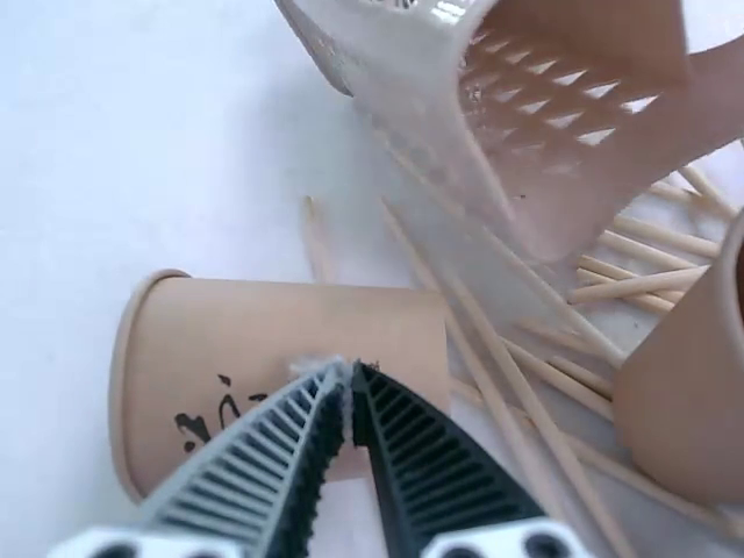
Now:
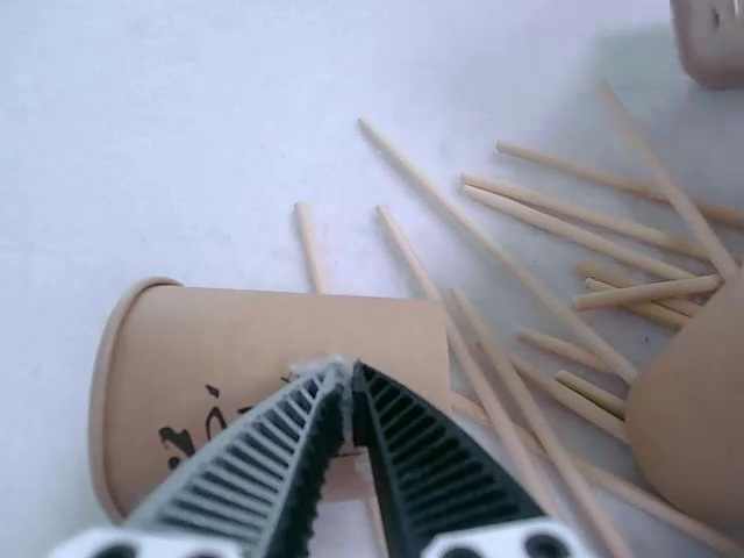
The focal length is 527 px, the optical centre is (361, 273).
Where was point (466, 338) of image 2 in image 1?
[465, 327]
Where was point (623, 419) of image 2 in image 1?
[611, 400]
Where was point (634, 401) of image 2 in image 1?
[622, 385]
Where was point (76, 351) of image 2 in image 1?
[94, 338]
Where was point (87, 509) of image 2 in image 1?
[109, 490]
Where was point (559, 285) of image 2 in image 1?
[555, 276]
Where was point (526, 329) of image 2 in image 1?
[522, 318]
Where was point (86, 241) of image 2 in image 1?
[102, 233]
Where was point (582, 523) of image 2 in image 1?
[573, 500]
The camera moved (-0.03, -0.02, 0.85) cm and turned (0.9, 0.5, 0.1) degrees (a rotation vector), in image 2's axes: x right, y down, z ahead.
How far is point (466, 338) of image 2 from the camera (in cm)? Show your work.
In image 1: (465, 327)
Lens distortion: small
Corrected for the turn = (465, 327) rotated by (-0.9, -0.5, -0.1) degrees = (461, 335)
Parallax in x = 461 - 466 = -5 px, too small to triangulate
Depth ≈ 17.2 cm
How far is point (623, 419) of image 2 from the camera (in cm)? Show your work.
In image 1: (611, 400)
Lens distortion: small
Corrected for the turn = (611, 400) rotated by (-0.9, -0.5, -0.1) degrees = (607, 408)
Parallax in x = 607 - 623 = -16 px
Pixels from centre = 607 - 361 = 246 px
Depth = (focal length * move right - pixels from centre * move ahead) / parallax = (527 * (-0.03) - 246 * 0.85) / (-16) = (-15.81 - 209.1) / (-16) = -224.91 / (-16) = 14.1 cm
